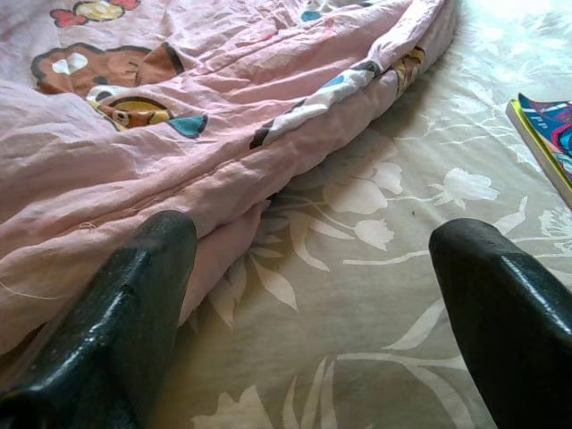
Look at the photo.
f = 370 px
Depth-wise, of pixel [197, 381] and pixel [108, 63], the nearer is pixel [197, 381].
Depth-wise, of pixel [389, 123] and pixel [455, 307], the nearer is pixel [455, 307].
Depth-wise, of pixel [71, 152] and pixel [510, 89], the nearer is pixel [71, 152].
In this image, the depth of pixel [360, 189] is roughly 31.0cm.
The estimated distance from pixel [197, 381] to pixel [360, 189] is 19.5cm.
